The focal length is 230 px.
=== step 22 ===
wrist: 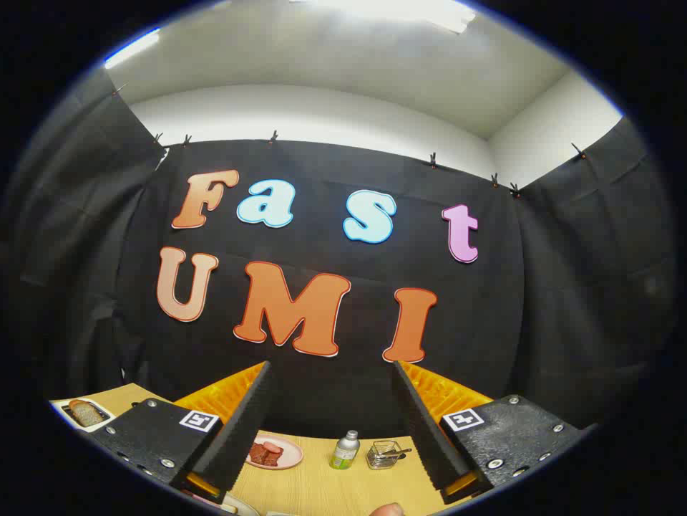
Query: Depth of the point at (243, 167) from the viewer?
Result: 98.8 centimetres
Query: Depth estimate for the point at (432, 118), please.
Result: 204.4 centimetres
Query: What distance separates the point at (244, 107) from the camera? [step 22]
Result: 176.7 centimetres
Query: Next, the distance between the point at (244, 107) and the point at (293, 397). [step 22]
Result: 270.8 centimetres
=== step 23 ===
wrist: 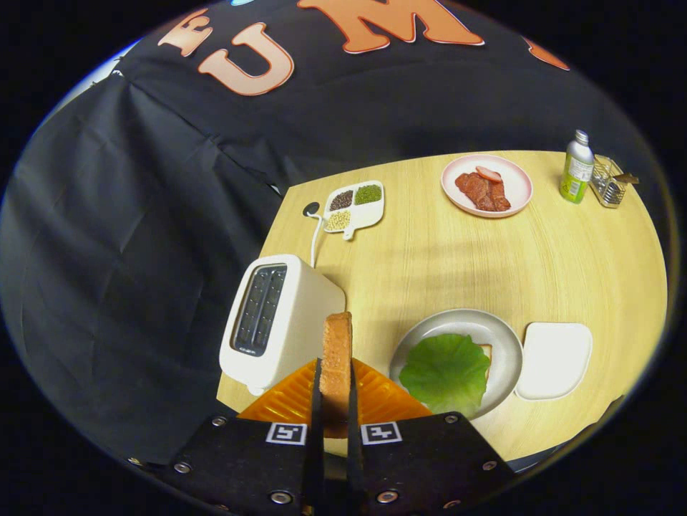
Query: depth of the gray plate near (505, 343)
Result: 25.4 centimetres
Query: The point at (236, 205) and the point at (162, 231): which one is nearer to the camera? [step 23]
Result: the point at (162, 231)
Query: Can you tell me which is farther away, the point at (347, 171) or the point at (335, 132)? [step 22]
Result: the point at (335, 132)
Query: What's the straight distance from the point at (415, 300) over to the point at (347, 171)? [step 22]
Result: 67.4 centimetres
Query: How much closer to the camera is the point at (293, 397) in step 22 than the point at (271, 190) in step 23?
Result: 34.5 centimetres
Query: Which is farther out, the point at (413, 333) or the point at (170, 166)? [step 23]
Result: the point at (170, 166)
